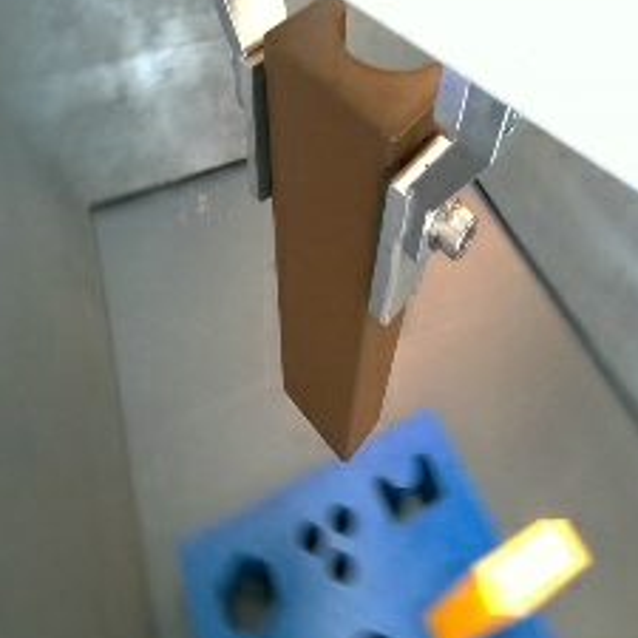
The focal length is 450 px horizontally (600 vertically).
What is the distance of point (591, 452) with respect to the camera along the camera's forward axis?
1.475 feet

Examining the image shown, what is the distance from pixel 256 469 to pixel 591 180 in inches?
18.30

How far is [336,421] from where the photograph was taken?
21.5cm

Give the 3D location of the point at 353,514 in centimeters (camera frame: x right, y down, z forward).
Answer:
(2.6, 11.5, 34.8)

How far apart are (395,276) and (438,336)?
1.257ft

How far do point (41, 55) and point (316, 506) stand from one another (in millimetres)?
488

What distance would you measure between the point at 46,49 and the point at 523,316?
0.599 m

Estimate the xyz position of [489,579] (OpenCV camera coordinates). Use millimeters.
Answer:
(90, 104, 237)

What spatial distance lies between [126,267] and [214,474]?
21.9 cm

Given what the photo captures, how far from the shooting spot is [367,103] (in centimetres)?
11.4

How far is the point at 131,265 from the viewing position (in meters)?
0.501

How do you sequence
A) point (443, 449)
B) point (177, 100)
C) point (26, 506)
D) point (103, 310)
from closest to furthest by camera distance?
1. point (26, 506)
2. point (443, 449)
3. point (103, 310)
4. point (177, 100)

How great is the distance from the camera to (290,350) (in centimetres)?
21.7

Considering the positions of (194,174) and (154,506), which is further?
(194,174)

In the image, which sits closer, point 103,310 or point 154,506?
point 154,506

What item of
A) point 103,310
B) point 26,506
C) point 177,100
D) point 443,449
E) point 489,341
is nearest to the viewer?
point 26,506

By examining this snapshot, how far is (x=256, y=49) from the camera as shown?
131mm

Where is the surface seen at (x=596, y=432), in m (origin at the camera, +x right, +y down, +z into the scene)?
(0.283, 0.087, 0.461)

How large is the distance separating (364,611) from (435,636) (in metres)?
0.050

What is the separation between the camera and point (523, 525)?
0.408 m

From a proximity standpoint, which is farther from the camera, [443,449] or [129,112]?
[129,112]

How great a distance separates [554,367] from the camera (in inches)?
19.43

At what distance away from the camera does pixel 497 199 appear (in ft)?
1.970
